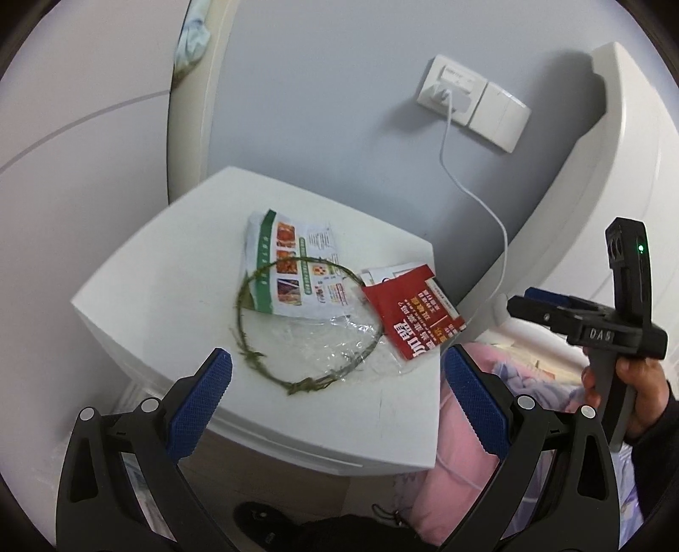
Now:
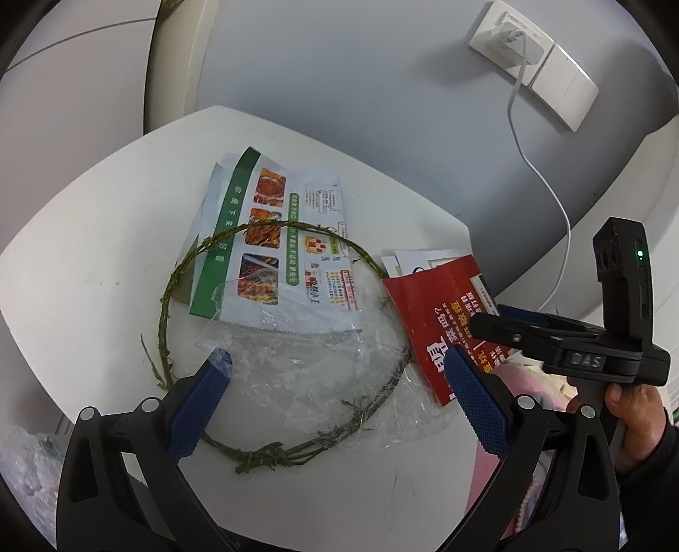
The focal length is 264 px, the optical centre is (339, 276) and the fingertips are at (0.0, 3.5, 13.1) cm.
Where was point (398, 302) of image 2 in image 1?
[372, 301]
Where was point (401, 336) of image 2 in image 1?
[376, 319]
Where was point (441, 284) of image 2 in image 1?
[403, 287]
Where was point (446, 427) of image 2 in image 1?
[410, 371]
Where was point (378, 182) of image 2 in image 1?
[358, 220]
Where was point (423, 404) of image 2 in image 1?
[394, 357]
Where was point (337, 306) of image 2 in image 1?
[335, 304]
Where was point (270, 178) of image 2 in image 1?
[284, 229]
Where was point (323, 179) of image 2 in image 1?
[319, 225]
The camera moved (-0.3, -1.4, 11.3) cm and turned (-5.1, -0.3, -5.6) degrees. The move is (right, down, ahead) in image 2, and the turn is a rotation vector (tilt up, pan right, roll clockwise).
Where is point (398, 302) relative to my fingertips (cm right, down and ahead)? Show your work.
Match in image 1: (372, 301)
Lens distortion: small
Corrected for the turn = (372, 301) rotated by (5.1, 0.3, 5.6) degrees = (372, 281)
Shift in x = 372 - 398 = -26 px
Pixels from centre = 372 - 339 = 33 px
Depth = (focal length × move right - pixels from centre × move ahead) / shift = (264 × (-0.3) - 33 × 11.3) / (-26) = (-79.2 - 372.9) / (-26) = -452.1 / (-26) = 17.4 cm
Right of the camera = (x - centre x) × depth / focal length = (398 - 339) × 17.4 / 264 = 3.9 cm
Down from the camera = (y - centre y) × depth / focal length = (302 - 276) × 17.4 / 264 = 1.7 cm
From the fingertips = (right, down, depth) - fingertips = (3.9, 1.7, 17.4) - (0.0, 3.5, 13.1) = (3.9, -1.8, 4.3) cm
If I closed now, would that point be between the fingertips? no
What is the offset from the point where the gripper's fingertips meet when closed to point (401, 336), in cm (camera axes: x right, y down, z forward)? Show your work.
Match in image 1: (376, 319)
Lens distortion: small
Corrected for the turn = (376, 319) rotated by (5.1, 0.3, 5.6) degrees = (374, 299)
Shift in y = 299 - 336 = -37 px
Pixels from centre = 299 - 276 = 23 px
Depth = (focal length × move down - pixels from centre × move ahead) / shift = (264 × (-1.4) - 23 × 11.3) / (-37) = (-369.6 - 259.9) / (-37) = -629.5 / (-37) = 17.0 cm
Right of the camera ≈ 4.2 cm
Down from the camera ≈ 4.0 cm
From the fingertips = (right, down, depth) - fingertips = (4.2, 4.0, 17.0) - (0.0, 3.5, 13.1) = (4.2, 0.5, 3.9) cm
If I closed now, would that point be between the fingertips? no
